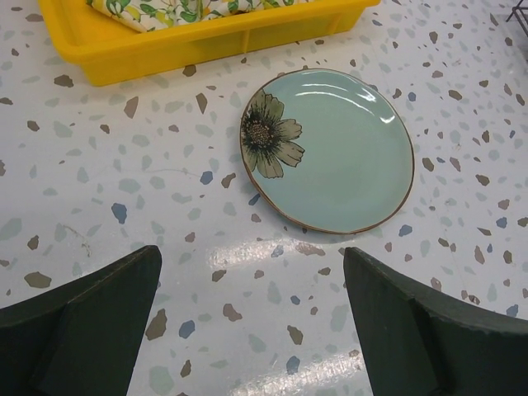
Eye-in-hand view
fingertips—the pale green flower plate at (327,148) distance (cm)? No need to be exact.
about 25 centimetres
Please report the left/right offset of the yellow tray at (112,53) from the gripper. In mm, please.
left by 133 millimetres
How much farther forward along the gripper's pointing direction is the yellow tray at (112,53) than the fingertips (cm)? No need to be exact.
about 21 centimetres
